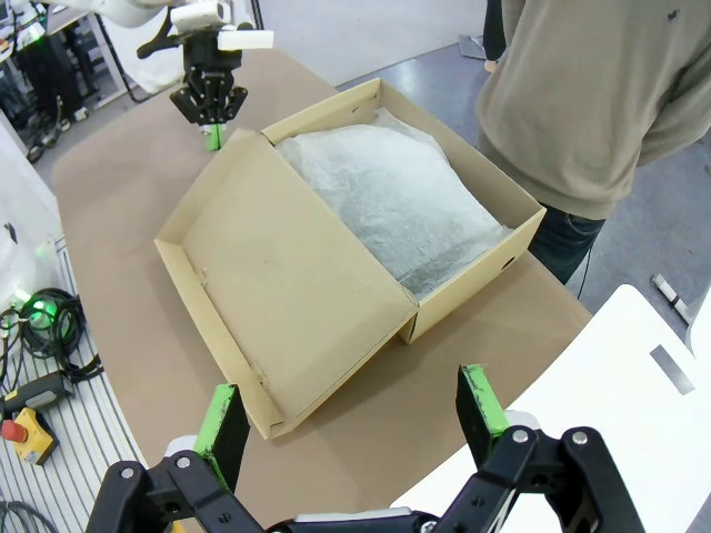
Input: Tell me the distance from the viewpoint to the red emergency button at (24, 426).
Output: It's about 497 mm away.
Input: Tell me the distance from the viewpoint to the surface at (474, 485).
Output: It's about 76 mm away.
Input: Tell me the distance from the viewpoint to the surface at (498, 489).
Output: It's about 75 mm away.
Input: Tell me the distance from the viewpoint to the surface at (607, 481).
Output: It's about 71 mm away.
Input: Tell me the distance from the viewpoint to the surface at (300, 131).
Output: It's about 555 mm away.
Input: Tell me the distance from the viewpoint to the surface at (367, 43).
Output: It's about 2436 mm away.
